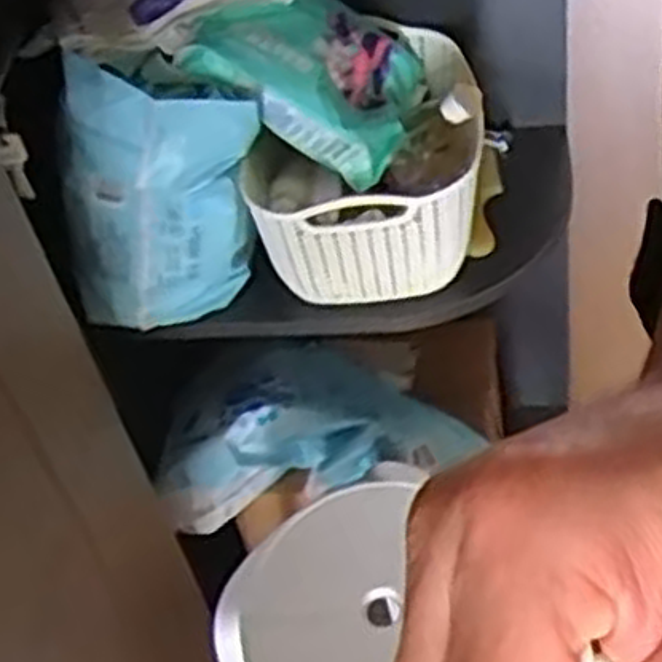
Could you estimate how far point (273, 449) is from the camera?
1232 mm

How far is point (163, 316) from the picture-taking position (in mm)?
1050

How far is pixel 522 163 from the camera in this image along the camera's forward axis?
46.72 inches

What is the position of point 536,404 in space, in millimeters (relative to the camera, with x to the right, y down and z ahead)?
(277, 98, 1436)

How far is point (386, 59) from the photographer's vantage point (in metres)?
1.054

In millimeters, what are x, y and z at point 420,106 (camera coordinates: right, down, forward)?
(94, -236, 1095)

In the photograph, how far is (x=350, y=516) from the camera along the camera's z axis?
1.053 meters

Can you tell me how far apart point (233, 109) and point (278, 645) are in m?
0.478

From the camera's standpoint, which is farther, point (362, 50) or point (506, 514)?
point (362, 50)

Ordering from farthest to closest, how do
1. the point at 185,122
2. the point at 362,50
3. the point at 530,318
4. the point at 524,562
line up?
the point at 530,318
the point at 362,50
the point at 185,122
the point at 524,562

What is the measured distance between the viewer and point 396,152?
100.6 cm

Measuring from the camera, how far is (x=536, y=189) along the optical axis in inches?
47.92

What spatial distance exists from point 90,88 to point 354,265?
28.2cm

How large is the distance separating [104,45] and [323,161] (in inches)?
8.83

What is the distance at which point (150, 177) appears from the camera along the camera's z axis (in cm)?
91.6

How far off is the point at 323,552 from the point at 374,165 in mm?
369

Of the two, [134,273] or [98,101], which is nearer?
[98,101]

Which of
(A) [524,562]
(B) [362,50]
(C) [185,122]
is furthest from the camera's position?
(B) [362,50]

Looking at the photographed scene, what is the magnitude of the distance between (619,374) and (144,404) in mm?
575

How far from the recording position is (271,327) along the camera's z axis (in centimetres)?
106.2

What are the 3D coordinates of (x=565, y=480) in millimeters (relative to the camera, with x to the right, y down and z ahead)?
(41, 26, 188)

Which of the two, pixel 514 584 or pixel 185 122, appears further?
pixel 185 122

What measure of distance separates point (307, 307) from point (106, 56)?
0.302 m
